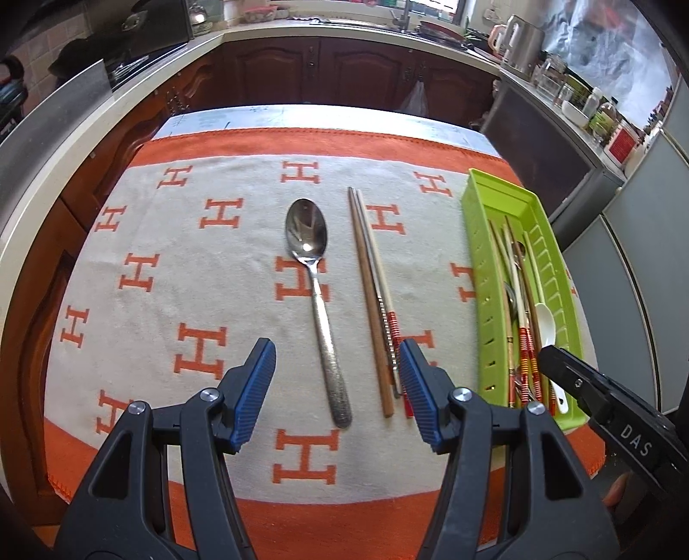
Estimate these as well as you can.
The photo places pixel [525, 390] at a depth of 6.4 inches.
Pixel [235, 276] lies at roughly 9.0 inches from the camera.
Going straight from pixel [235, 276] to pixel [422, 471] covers 9.1 inches.
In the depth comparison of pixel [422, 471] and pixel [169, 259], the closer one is pixel [422, 471].
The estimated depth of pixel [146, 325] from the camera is 7.6 inches.
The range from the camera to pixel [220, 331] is 7.9 inches.
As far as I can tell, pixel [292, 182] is 11.7 inches from the camera.
